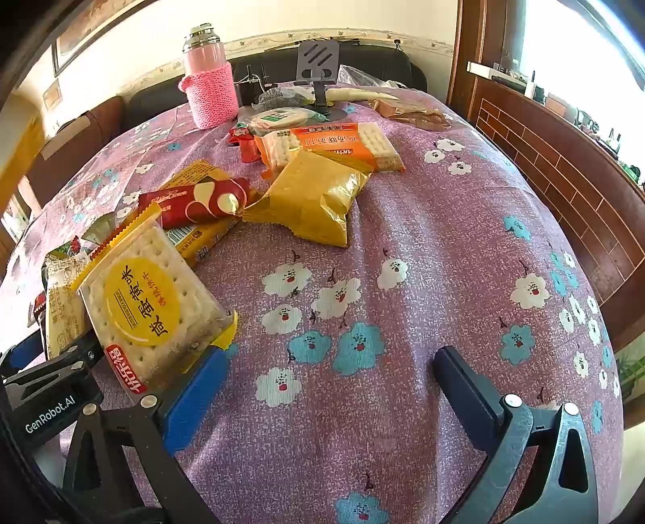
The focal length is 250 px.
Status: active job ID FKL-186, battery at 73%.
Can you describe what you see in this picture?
A table covered with a purple floral cloth holds a pile of packaged snacks and a bottle in a pink knitted sleeve, with black gripper parts in the foreground and a dark sofa behind.

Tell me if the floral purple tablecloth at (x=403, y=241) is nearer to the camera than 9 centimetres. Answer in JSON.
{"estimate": false}

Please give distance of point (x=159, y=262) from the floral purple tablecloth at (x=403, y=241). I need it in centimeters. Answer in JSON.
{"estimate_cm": 13.5}

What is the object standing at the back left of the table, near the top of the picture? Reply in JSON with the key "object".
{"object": "bottle in a pink knitted sleeve"}

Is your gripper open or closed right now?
My gripper is open.

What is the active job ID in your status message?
The active job ID is FKL-186.

